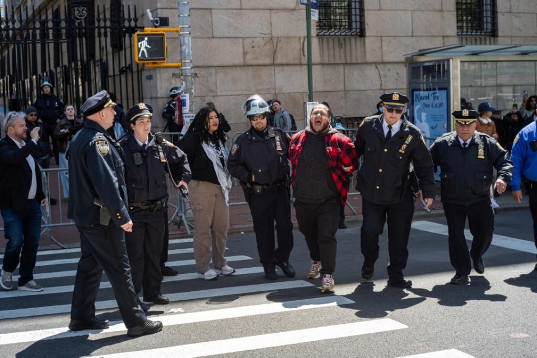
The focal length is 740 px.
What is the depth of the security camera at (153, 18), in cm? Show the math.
Opposite edges: (146, 9), (158, 25)
True span ≈ 38.6 cm
Span in the image = sqrt((158 - 146)^2 + (25 - 9)^2) = 20 px
Distance from the camera = focal length * true span / span in the image = 740 * 38.6 / 20 = 1428.2 cm
